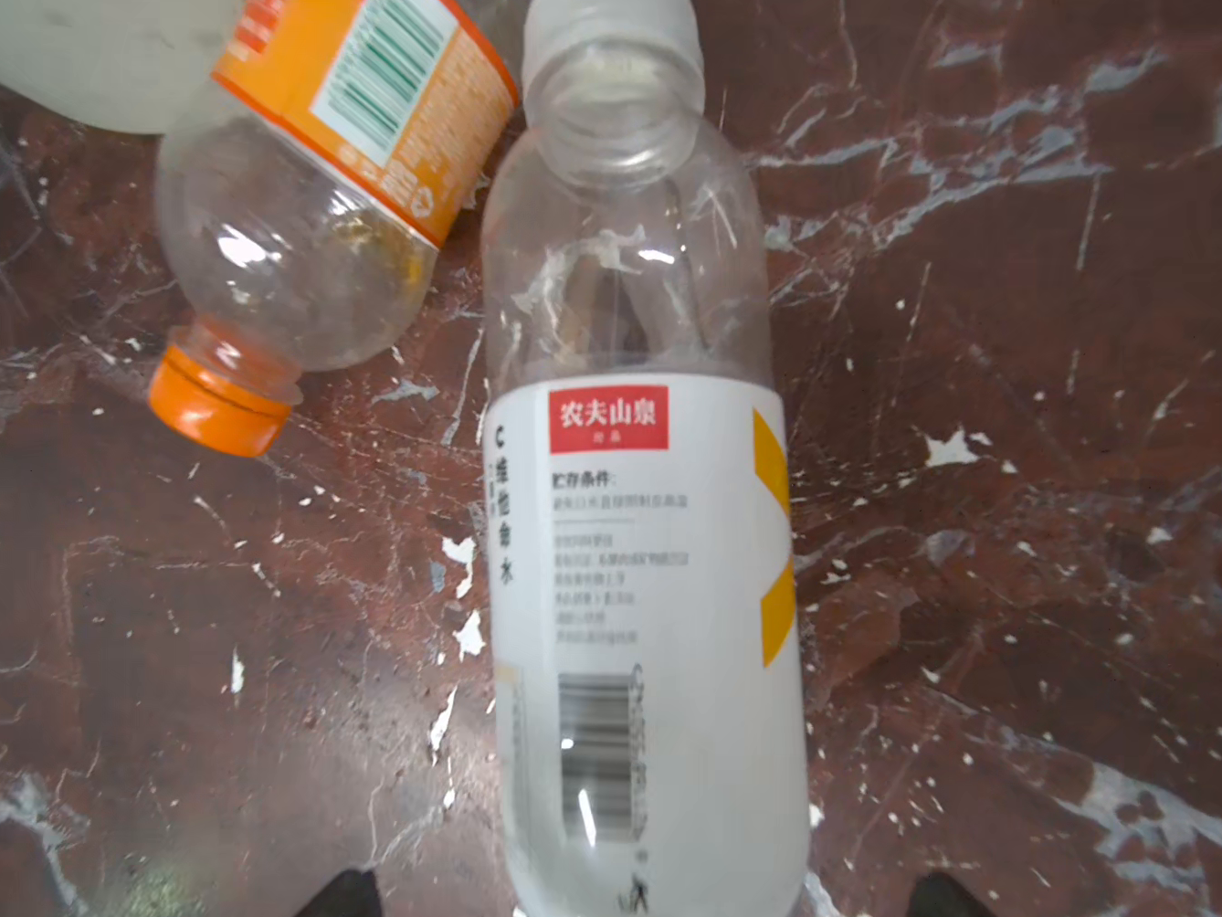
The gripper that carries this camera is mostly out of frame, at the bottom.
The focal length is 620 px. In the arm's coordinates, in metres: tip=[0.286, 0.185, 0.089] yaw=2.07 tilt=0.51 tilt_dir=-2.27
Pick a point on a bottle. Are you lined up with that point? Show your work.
Bottle: at (647, 674)
Going straight down, the gripper lands at: (653, 861)
Error right in the image ≈ -0.001 m
Error up in the image ≈ 0.030 m
Image right, in the arm's axes = (cos(yaw), sin(yaw)) = (cos(2.07), sin(2.07)) = (-0.479, 0.878)
Image up, in the arm's axes = (-sin(yaw), cos(yaw)) = (-0.878, -0.479)
Move = error right * image right + error up * image up = -0.001 * (-0.479, 0.878) + 0.030 * (-0.878, -0.479) = (-0.026, -0.015) m
Target = tip + move = (0.286, 0.185) + (-0.026, -0.015) = (0.260, 0.170) m
Distance to move = sqrt((-0.026)^2 + (-0.015)^2) = 0.030 m
Lined up (within 0.02 m)? 0.030 >= 0.02, so no
